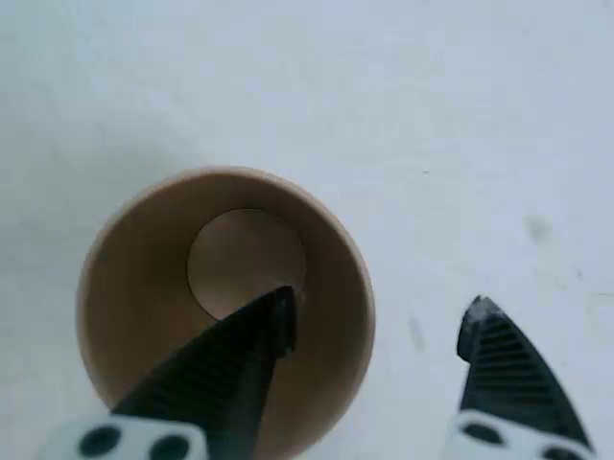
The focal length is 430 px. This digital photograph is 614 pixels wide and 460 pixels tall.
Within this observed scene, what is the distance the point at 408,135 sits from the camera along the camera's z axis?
0.199 m

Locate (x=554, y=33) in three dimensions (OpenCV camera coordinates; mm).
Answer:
(110, -91, 199)

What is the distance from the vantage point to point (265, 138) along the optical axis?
0.639ft

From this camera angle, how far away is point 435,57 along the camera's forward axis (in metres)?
0.197

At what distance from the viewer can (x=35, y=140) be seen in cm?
18.7

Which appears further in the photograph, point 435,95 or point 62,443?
point 435,95

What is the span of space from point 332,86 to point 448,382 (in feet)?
0.501

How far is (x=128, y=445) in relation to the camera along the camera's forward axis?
7.2 centimetres

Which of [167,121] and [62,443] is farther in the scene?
[167,121]

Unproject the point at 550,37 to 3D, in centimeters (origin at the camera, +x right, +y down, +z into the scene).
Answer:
(10.8, -8.9, 19.9)

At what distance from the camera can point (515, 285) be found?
0.690 feet

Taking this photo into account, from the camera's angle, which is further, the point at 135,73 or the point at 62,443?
the point at 135,73

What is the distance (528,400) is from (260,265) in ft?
0.404

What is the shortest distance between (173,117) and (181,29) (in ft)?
0.123

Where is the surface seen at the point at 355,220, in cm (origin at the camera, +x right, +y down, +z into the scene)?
(1.9, -0.4, 20.1)

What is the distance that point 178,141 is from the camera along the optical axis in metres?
0.192

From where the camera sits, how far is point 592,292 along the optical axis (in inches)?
8.33

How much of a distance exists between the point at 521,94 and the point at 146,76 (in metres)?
0.169

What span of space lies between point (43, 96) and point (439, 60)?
17.4 cm

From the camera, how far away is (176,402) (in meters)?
0.086

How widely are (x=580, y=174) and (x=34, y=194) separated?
9.82 inches
